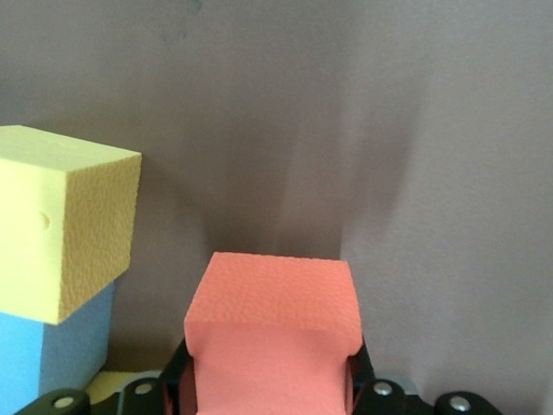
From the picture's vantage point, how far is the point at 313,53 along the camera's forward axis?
181mm

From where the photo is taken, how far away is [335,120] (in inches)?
7.34

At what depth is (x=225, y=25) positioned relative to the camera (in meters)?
0.183

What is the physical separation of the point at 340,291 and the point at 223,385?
0.172 ft

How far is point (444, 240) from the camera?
0.633 feet

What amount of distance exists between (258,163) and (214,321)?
0.285 feet

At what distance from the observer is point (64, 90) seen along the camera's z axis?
0.198 metres

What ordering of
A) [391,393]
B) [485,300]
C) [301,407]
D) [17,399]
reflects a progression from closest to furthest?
[391,393] → [301,407] → [17,399] → [485,300]

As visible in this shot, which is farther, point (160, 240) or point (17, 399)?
point (160, 240)

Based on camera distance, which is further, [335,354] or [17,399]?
[17,399]

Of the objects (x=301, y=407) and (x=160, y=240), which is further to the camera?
(x=160, y=240)

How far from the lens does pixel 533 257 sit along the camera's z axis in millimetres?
190

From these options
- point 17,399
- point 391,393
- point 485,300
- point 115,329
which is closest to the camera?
point 391,393

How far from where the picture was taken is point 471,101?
0.177 m

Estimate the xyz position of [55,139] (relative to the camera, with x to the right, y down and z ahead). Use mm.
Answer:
(-100, -31, 193)

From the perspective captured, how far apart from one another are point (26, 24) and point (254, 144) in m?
0.115

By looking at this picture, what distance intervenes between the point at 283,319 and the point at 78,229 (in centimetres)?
8.7

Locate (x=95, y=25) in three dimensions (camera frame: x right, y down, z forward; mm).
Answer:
(-80, -81, 189)

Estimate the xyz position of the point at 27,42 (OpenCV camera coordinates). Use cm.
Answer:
(-11.3, -7.5, 19.5)

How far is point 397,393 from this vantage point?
11.2 cm

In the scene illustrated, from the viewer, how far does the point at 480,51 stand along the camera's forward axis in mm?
172

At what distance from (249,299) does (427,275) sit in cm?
9.9

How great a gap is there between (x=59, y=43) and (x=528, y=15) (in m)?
0.205
